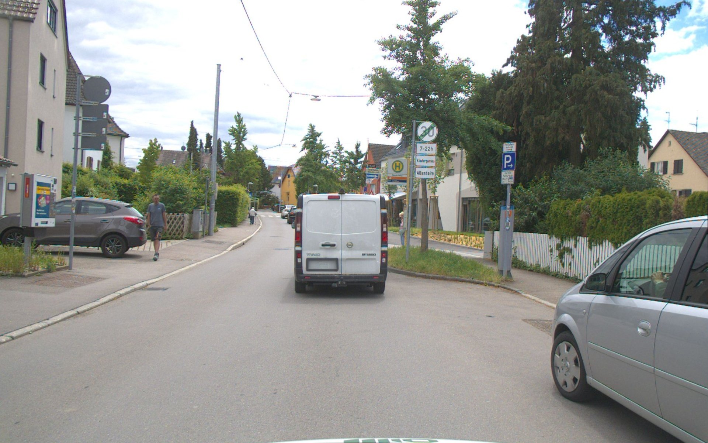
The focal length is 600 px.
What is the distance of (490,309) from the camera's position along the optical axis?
1026 cm

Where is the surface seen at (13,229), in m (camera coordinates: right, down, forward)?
(-10.07, 0.33, 17.30)

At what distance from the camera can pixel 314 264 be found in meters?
11.0

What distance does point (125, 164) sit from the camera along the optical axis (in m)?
63.2

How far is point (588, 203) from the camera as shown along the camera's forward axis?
1488 centimetres

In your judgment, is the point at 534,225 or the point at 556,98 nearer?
the point at 534,225

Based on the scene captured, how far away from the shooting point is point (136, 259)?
18.3 m

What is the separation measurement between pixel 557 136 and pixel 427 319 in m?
12.9

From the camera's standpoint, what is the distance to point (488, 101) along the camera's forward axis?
23995 mm

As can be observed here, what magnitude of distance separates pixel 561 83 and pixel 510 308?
40.0 ft

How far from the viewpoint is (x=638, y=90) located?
21250 mm

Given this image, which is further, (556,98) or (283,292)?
(556,98)

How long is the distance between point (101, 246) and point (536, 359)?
14.8 m

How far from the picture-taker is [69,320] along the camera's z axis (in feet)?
28.3

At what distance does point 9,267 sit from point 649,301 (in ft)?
38.9

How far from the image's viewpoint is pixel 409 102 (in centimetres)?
1814

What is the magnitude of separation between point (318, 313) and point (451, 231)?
3134cm

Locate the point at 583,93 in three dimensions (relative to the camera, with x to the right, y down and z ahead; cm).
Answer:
(748, -397, 1994)

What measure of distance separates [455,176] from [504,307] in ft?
126

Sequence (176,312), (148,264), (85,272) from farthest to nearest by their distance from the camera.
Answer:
(148,264)
(85,272)
(176,312)

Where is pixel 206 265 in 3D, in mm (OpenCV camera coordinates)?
(-4574, 1357, 17756)

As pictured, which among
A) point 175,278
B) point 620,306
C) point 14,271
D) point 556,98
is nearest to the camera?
point 620,306

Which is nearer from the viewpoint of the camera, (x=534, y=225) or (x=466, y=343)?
(x=466, y=343)
